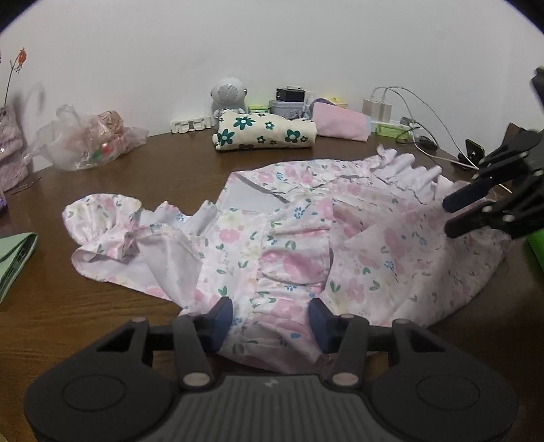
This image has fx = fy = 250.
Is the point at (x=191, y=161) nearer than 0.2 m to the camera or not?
No.
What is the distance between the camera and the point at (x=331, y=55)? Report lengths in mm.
525 mm.
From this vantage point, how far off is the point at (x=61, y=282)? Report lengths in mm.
167 mm.
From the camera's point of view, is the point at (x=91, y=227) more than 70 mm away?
Yes.
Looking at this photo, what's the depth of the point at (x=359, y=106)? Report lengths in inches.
24.3 in.
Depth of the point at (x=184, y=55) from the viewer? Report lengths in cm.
45.4 cm.
